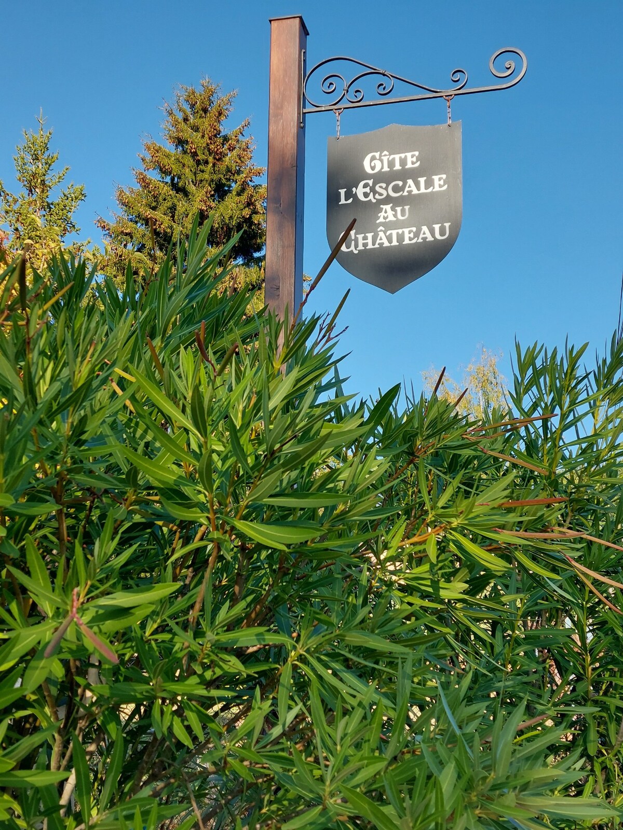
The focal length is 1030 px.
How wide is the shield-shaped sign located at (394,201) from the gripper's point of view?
0.46 m
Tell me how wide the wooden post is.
0.10 m
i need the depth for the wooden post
3.29 m
